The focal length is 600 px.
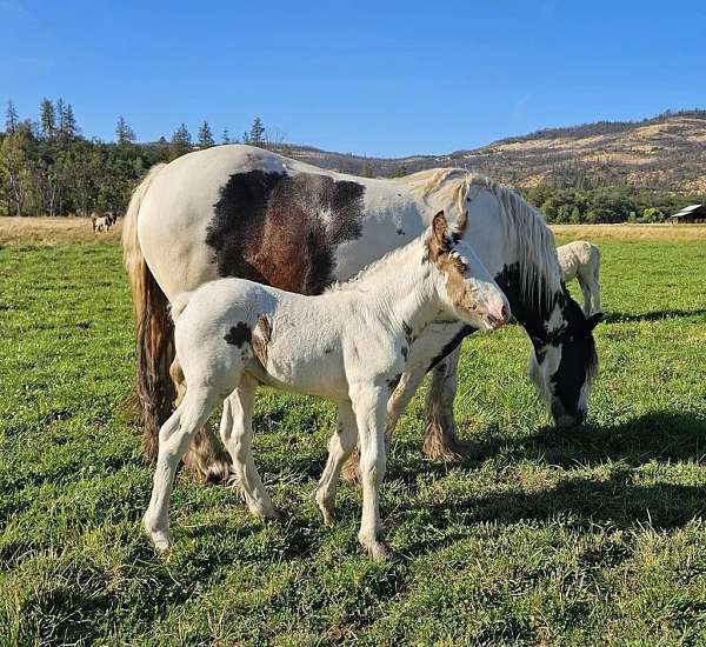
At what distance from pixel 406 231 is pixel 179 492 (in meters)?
2.71

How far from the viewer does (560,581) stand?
337 centimetres

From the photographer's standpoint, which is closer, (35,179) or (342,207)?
(342,207)

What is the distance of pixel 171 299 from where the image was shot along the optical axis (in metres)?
4.92

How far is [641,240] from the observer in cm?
3731

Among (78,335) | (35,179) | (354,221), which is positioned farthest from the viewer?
(35,179)

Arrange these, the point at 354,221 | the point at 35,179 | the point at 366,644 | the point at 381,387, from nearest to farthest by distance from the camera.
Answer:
the point at 366,644
the point at 381,387
the point at 354,221
the point at 35,179

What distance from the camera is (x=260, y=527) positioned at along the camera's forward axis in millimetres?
4062

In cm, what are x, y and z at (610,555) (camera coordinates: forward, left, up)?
(368, -157, -142)

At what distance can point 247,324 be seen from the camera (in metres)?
3.73

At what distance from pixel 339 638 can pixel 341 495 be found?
1592mm

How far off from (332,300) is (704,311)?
12.1m

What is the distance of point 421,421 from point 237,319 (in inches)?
125

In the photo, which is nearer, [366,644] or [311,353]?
[366,644]

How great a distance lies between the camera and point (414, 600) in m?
3.24

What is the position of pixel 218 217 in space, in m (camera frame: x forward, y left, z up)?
(4.75, 1.06, 0.84)

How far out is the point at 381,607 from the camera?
3.21 m

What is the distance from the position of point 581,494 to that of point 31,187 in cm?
8040

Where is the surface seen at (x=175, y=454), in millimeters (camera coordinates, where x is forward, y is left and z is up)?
(3760, 1106, -819)

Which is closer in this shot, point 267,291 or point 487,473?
point 267,291

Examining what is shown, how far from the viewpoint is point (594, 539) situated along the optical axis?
382 cm

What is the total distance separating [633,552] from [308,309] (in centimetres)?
250

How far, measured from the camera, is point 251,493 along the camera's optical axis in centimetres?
418
